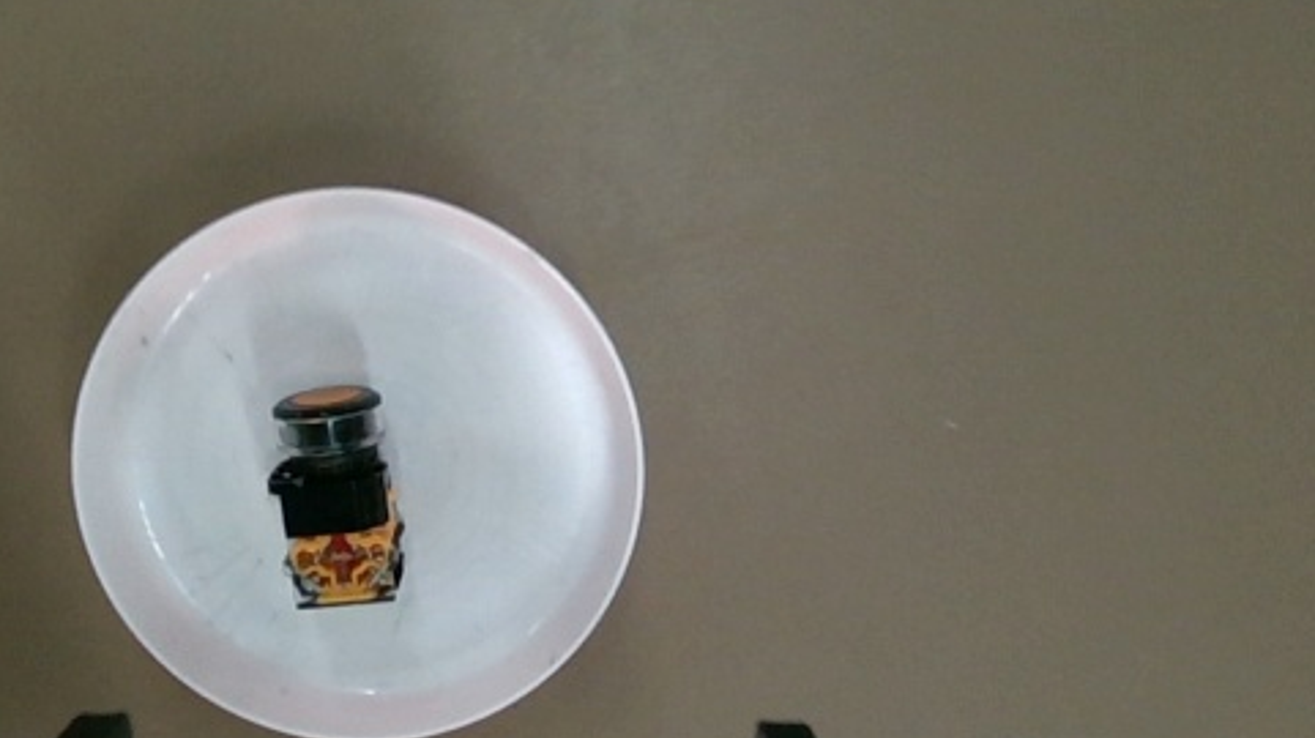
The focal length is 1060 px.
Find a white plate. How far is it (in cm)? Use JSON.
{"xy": [392, 291], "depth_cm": 34.0}
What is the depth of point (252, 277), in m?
0.337
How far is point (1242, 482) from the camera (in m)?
0.362
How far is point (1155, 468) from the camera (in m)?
0.361
